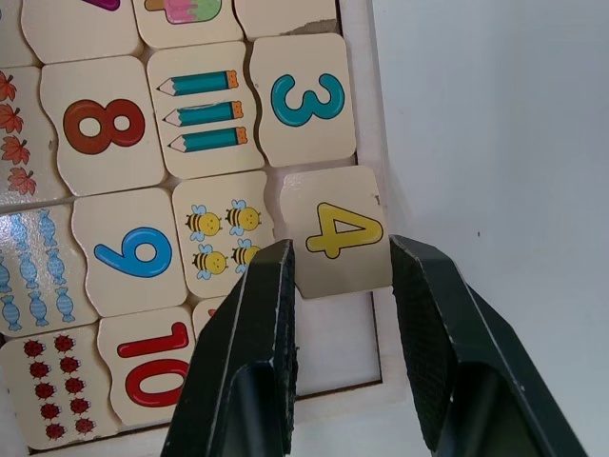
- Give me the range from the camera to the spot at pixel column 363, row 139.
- approximately 0.112 meters
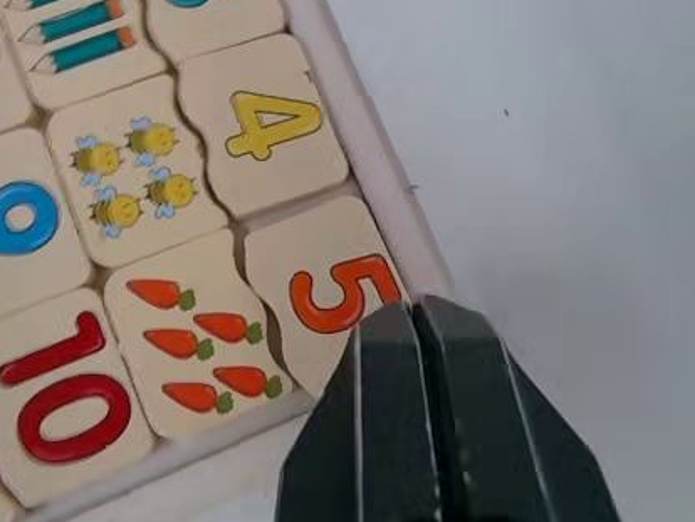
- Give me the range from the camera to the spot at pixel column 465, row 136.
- approximately 0.147 meters
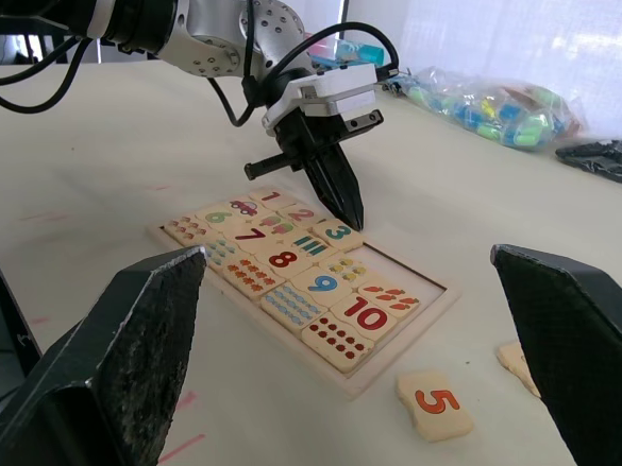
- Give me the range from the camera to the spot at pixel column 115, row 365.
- approximately 0.060 meters
